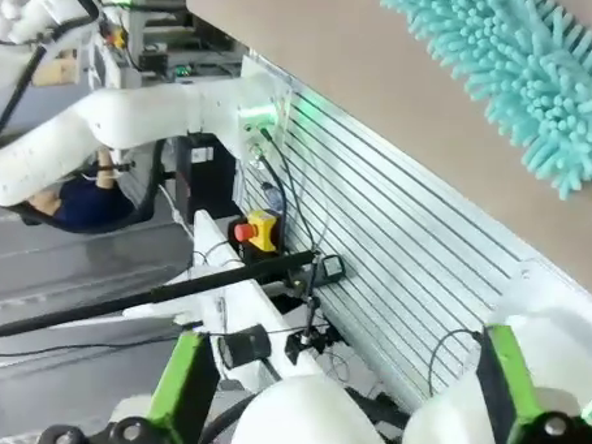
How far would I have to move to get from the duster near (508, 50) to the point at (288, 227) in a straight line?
0.764 meters
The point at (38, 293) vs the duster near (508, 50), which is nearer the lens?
the duster near (508, 50)
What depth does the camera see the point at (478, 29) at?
0.349 meters
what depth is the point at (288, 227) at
1.057 meters
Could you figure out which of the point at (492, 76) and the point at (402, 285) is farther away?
the point at (402, 285)
